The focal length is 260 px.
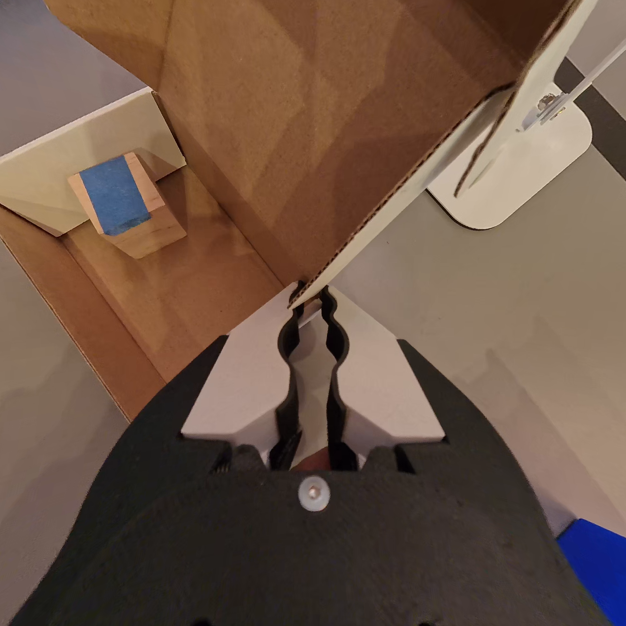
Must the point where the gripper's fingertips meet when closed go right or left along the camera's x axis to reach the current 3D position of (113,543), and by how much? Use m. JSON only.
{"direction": "left", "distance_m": 0.034}

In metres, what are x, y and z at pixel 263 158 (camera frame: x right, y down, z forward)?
(-0.024, -0.074, 0.126)

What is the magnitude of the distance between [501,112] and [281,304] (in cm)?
9.0

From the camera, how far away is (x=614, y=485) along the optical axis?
0.606 ft

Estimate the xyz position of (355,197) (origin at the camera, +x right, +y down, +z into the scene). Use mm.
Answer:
(17, -48, 108)

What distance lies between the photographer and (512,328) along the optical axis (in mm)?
199

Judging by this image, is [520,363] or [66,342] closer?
[66,342]

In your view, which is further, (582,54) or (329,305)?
(582,54)

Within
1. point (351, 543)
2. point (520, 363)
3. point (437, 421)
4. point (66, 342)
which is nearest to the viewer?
point (351, 543)

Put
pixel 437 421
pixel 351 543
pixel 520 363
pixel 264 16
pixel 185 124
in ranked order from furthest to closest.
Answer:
pixel 520 363 > pixel 185 124 > pixel 264 16 > pixel 437 421 > pixel 351 543

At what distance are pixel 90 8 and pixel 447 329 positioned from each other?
9.91 inches

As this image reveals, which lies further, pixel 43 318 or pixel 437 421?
pixel 43 318

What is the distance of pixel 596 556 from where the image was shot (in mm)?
154

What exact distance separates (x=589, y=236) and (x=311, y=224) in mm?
250

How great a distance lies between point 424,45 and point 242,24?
0.257 feet

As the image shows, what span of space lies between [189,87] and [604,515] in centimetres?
36.9

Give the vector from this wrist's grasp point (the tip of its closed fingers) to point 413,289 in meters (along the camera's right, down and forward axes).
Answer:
(0.075, -0.003, 0.046)

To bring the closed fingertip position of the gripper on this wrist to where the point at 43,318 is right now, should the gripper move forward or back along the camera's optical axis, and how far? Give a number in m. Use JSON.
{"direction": "forward", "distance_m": 0.020}

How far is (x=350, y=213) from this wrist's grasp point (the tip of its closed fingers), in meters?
0.051

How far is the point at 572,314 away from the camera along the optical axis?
205 millimetres

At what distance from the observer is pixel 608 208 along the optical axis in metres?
0.225

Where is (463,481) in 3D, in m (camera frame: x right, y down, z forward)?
(0.032, 0.036, 0.055)

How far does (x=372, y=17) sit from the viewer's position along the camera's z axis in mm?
85

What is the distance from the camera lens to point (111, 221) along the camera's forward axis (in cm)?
14.4

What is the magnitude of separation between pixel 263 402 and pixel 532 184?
27.8 cm

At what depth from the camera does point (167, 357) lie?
173 mm

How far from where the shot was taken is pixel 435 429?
6.5 centimetres
